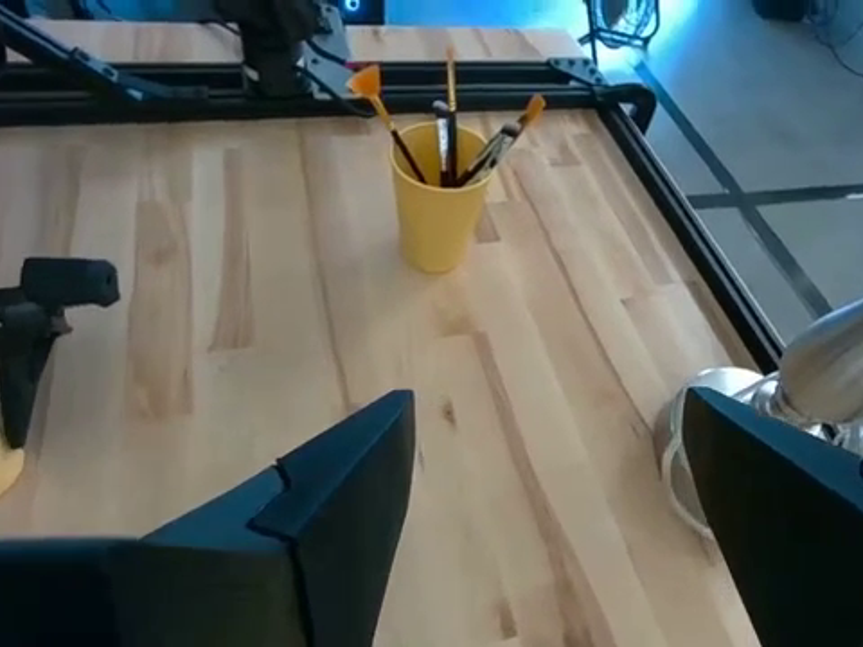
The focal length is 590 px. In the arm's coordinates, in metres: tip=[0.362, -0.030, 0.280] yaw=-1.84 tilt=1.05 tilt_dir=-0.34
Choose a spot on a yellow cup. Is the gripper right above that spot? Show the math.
Yellow cup: pixel (441, 212)
Where the gripper would land: below the image
Error right in the image ≈ -0.036 m
Error up in the image ≈ 0.291 m
Image right, in the arm's axes = (cos(yaw), sin(yaw)) = (cos(-1.84), sin(-1.84)) = (-0.266, -0.964)
Image up, in the arm's axes = (-sin(yaw), cos(yaw)) = (0.964, -0.266)
Move = error right × image right + error up × image up = -0.036 × (-0.266, -0.964) + 0.291 × (0.964, -0.266) = (0.290, -0.043) m
New position = tip + move = (0.362, -0.030) + (0.290, -0.043) = (0.652, -0.073) m
Distance to move = √(0.290² + (-0.043)²) = 0.293 m
Lined up (within 0.02 m)? 0.293 ≥ 0.02, so no
